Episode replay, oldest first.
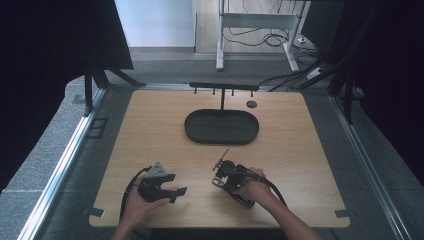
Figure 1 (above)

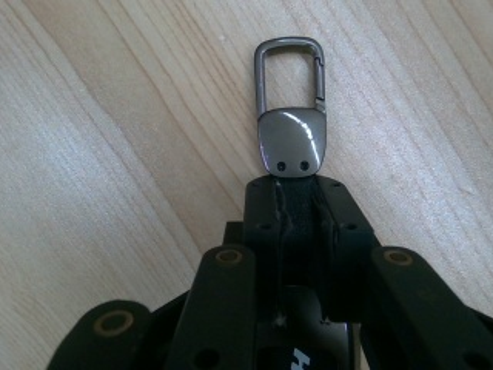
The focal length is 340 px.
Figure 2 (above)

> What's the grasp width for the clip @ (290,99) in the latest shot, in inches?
0.8 inches.
